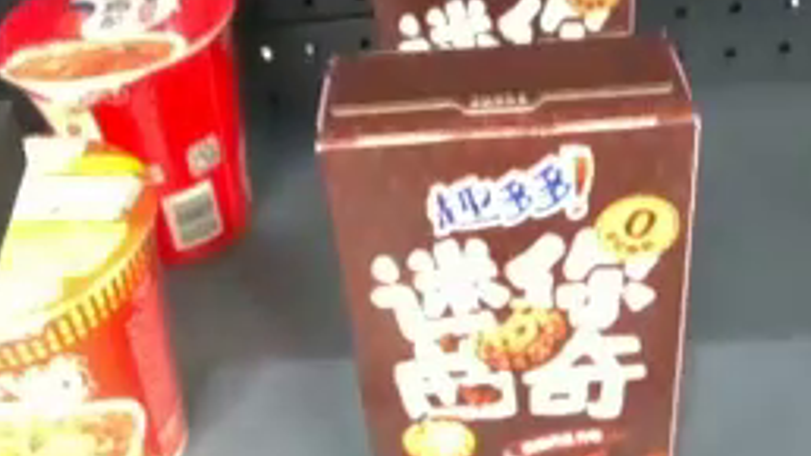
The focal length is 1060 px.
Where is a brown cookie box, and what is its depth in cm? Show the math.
Pixel: (504, 155)
Endpoints: (343, 284), (685, 271)
Size in the image = sqrt((685 - 343)**2 + (284 - 271)**2) = 342 px
True size ~ 8.7 cm
Distance = focal length * true size / size in the image = 1060 * 8.7 / 342 = 27.0 cm
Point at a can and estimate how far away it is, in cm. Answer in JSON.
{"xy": [111, 45], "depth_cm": 38.8}
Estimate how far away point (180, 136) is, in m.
0.402
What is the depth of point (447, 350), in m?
0.287
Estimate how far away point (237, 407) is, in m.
0.383
